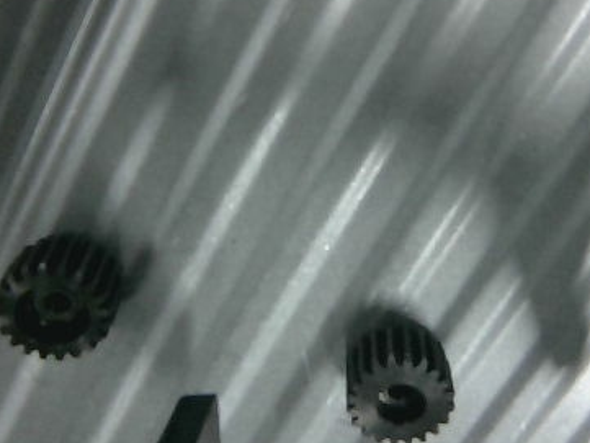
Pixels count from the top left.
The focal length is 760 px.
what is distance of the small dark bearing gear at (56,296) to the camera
Approximately 5.7in.
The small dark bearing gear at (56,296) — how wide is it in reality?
Probably around 0.8in.
